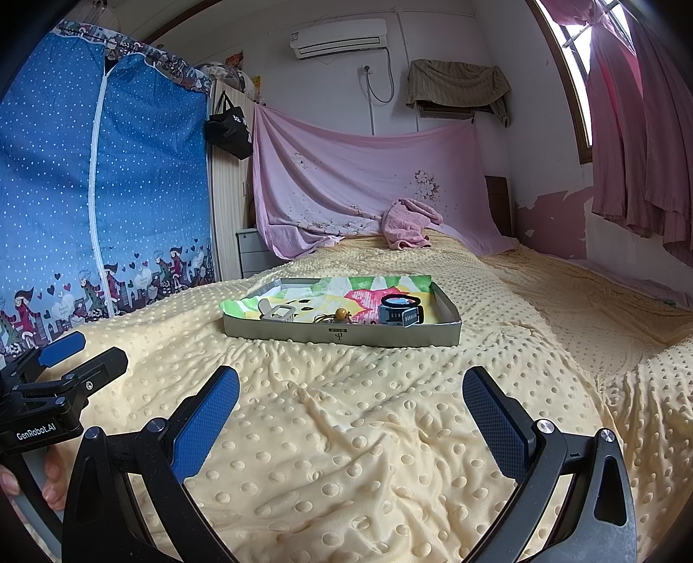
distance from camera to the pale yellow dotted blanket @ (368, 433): 18.5 centimeters
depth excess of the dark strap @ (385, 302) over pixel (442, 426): 18.5 centimeters
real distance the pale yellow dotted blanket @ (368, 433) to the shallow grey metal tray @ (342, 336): 16.7 centimeters
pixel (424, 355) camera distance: 30.2 centimeters
